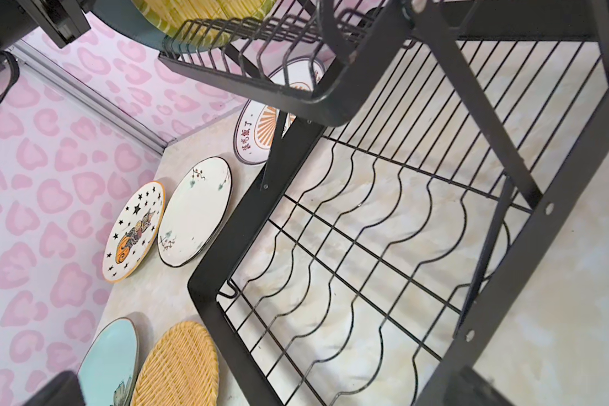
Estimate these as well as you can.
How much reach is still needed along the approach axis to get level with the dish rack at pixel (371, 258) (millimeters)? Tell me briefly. Still 228 mm.
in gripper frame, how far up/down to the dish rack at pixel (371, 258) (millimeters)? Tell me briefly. Move 140 mm down.
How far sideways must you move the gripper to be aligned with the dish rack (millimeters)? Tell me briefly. Looks like 112 mm right.
